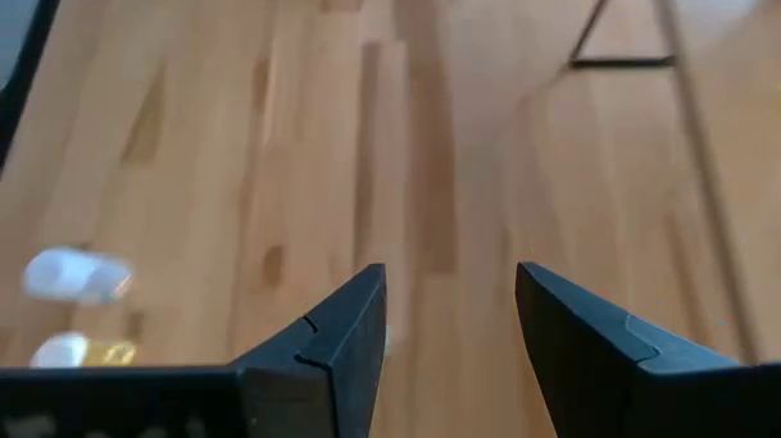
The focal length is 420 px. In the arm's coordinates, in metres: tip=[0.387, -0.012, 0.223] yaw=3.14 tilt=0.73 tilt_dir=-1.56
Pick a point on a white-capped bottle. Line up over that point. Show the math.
White-capped bottle: at (72, 275)
Spot straight below the gripper: (435, 339)
Error right in the picture ≈ -0.252 m
Error up in the picture ≈ 0.037 m
Picture right, in the arm's axes = (cos(yaw), sin(yaw)) = (cos(3.14), sin(3.14)) = (-1.000, 0.002)
Picture up, in the arm's axes = (-sin(yaw), cos(yaw)) = (-0.002, -1.000)
Move = error right × picture right + error up × picture up = -0.252 × (-1.000, 0.002) + 0.037 × (-0.002, -1.000) = (0.252, -0.038) m
Target = tip + move = (0.387, -0.012) + (0.252, -0.038) = (0.639, -0.050) m
Length of the move = √(0.252² + (-0.038)²) = 0.255 m
Lined up before moving (within 0.02 m)? 0.255 ≥ 0.02, so no
